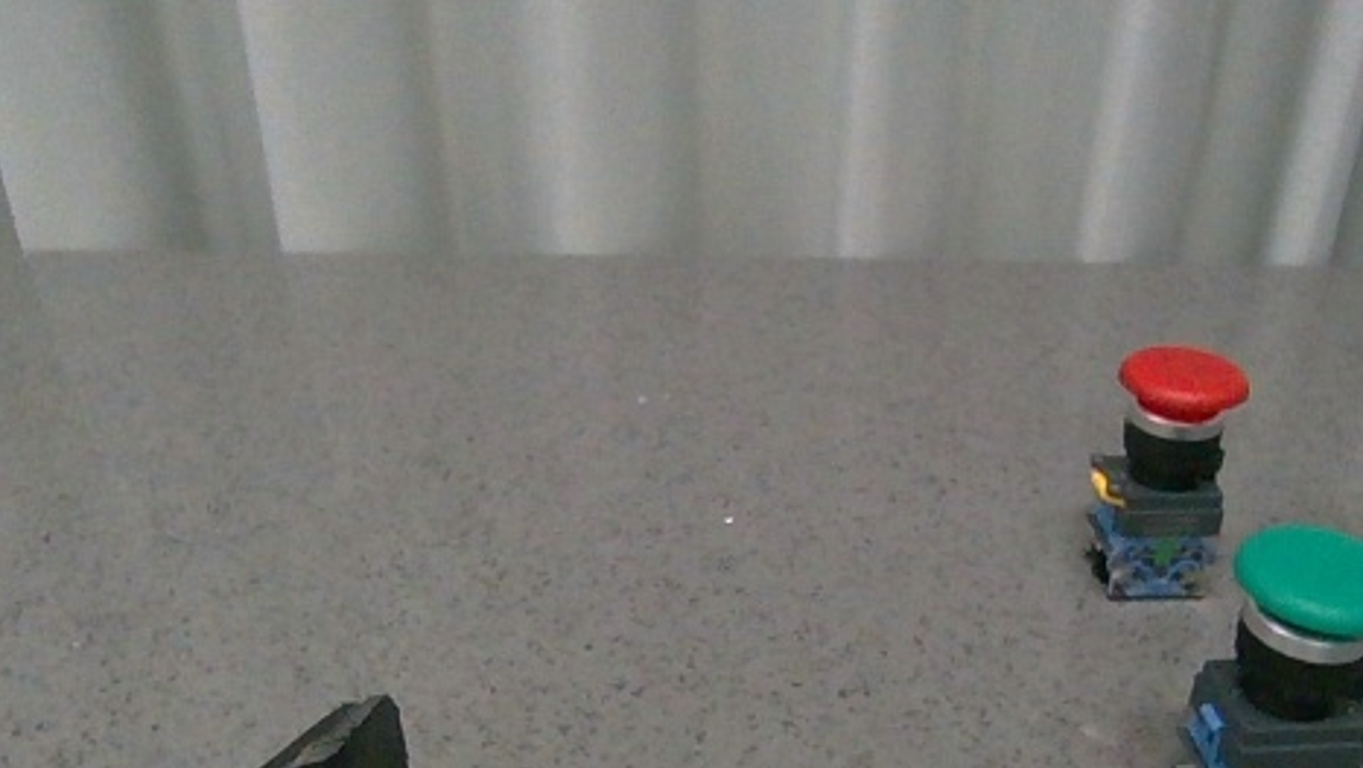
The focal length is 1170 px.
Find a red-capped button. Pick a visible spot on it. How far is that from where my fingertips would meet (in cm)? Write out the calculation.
Where the fingertips would meet: at (876, 690), depth ≈ 10.2 cm
Red-capped button: at (1183, 386), depth ≈ 35.0 cm
Forward = object depth - fingertip depth = 35.0 - 10.2 = 24.8 cm
Right of the fingertips ≈ 11.8 cm
Down from the fingertips ≈ -4.6 cm
Distance = √(forward² + right² + down²) = √(24.8² + 11.8² + (-4.6)²) = 27.8 cm
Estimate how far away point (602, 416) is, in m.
0.500
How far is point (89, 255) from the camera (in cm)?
68.4
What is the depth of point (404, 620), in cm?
37.0
